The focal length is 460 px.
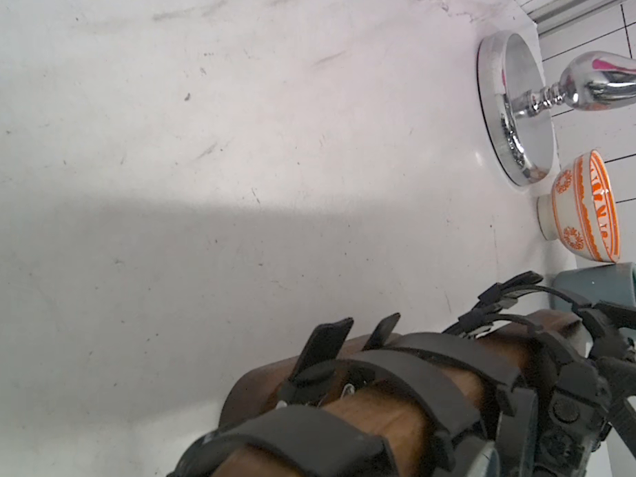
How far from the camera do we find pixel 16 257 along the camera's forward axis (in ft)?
0.407

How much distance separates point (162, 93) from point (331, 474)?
138 millimetres

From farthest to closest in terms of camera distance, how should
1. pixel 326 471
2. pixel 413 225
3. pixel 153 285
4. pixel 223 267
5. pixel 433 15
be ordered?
pixel 433 15, pixel 413 225, pixel 223 267, pixel 153 285, pixel 326 471

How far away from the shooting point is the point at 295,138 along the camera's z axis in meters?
0.230

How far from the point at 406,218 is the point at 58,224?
0.718 feet

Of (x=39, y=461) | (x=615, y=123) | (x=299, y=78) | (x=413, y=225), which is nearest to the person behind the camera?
(x=39, y=461)

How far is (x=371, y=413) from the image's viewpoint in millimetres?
130

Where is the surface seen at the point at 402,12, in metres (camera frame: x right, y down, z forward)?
(0.060, -0.153, 0.349)

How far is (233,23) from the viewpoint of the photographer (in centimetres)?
20.8

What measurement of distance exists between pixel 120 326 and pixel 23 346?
30 mm

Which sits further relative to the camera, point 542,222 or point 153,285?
point 542,222

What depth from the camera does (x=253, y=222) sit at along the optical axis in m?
0.199

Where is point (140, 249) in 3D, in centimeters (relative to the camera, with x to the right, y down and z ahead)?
(-6.1, 0.4, 15.5)

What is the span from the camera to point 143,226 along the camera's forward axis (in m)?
0.157

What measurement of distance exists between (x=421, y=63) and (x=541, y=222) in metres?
0.267

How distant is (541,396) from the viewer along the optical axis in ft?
0.624

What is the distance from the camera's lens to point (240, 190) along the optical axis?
0.196 meters

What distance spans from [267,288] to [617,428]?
0.148 meters

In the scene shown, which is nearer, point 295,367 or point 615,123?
point 295,367

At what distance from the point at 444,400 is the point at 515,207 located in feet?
1.243

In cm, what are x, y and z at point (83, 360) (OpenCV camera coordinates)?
(-7.1, 3.5, 13.4)

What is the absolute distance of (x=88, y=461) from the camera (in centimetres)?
13.0

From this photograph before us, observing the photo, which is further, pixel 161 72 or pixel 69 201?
pixel 161 72
